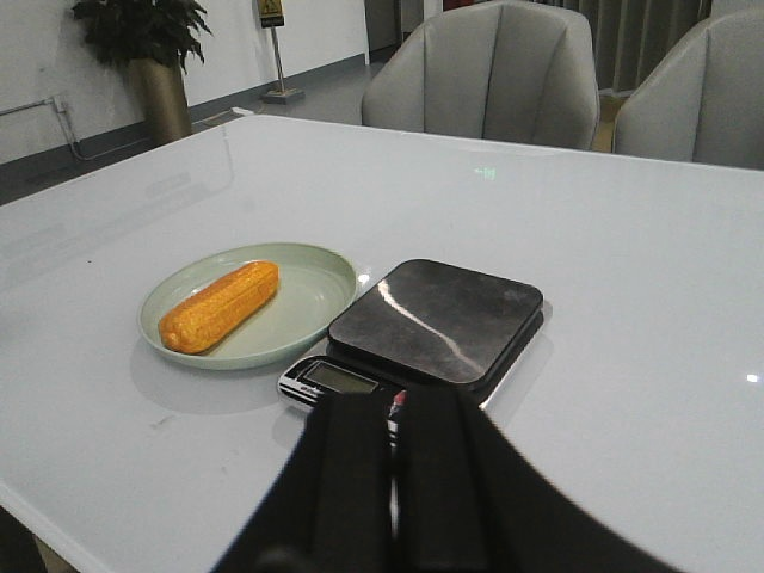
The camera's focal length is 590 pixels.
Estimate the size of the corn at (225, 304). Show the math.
Real size: about 12.5 cm
Edges: (165, 345), (277, 270)
Apparent size = sqrt((277 - 165)^2 + (345 - 270)^2) = 135 px
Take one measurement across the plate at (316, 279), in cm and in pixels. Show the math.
Real size: about 19.2 cm
Edges: (144, 335), (355, 277)
Apparent size = sqrt((355 - 144)^2 + (335 - 277)^2) = 219 px
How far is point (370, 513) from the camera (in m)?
0.080
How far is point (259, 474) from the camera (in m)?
0.392
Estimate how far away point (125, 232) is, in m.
0.756
